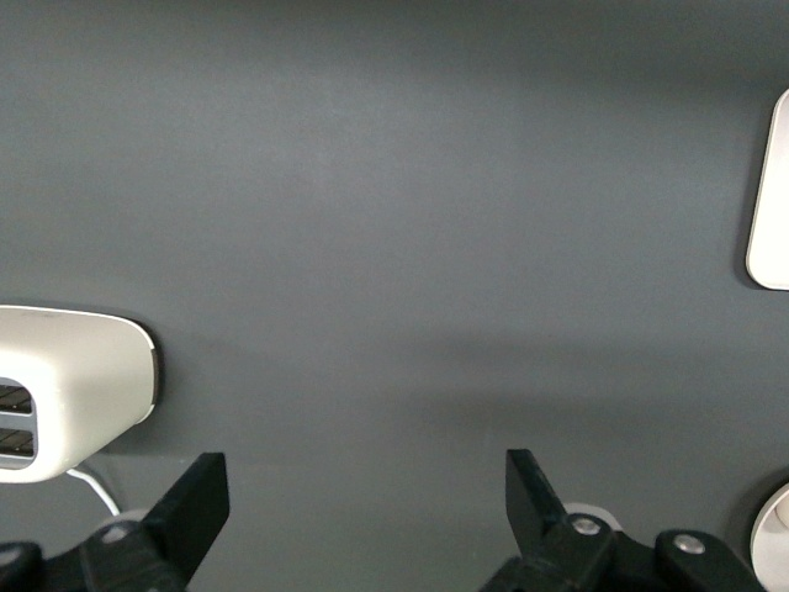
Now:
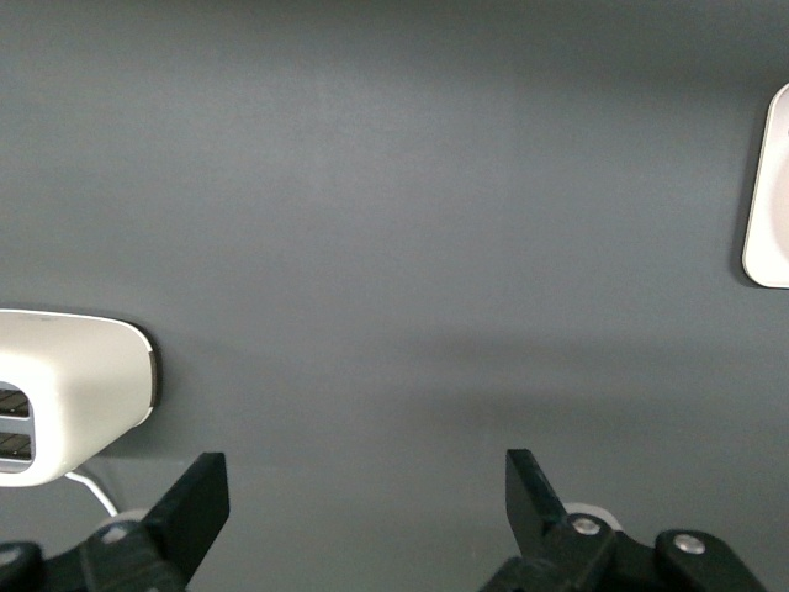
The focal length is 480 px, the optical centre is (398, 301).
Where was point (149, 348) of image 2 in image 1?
[151, 345]
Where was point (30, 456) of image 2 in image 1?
[32, 453]
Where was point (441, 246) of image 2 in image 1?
[445, 245]
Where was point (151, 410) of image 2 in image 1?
[152, 407]
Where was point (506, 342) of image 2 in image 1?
[508, 342]
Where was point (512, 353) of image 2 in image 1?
[514, 353]
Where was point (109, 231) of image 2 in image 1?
[111, 228]
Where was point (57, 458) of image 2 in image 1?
[58, 454]
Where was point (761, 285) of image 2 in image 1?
[764, 287]
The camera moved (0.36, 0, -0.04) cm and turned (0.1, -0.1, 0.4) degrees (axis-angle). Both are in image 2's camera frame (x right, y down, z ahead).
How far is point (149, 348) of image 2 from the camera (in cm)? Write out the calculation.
In image 1: (151, 345)
Lens distortion: small
Corrected for the turn = (151, 345) rotated by (-0.1, 0.1, -0.4) degrees = (152, 348)
Disparity in x = 152 − 149 = 3 px, too small to triangulate
Estimated depth ≈ 56.3 cm
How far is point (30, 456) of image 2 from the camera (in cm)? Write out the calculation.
In image 1: (32, 453)
Lens distortion: small
Corrected for the turn = (32, 453) rotated by (-0.1, 0.1, -0.4) degrees = (34, 456)
Disparity in x = 34 − 30 = 4 px, too small to triangulate
Estimated depth ≈ 44.4 cm
